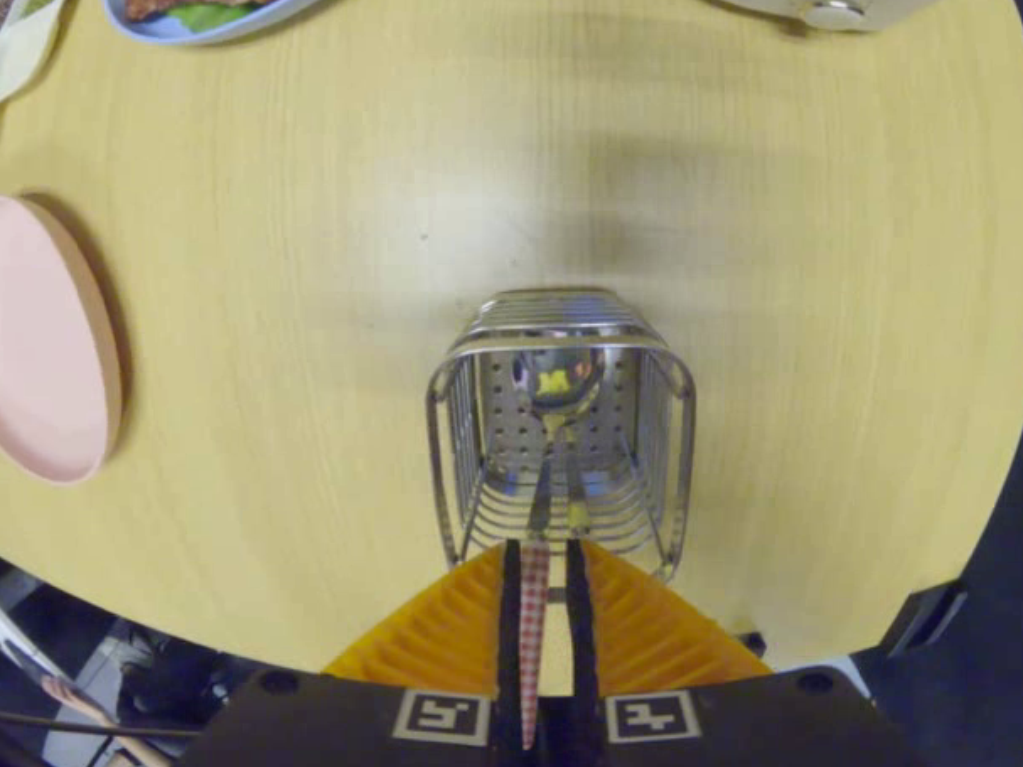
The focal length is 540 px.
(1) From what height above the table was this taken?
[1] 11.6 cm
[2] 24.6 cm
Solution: 2
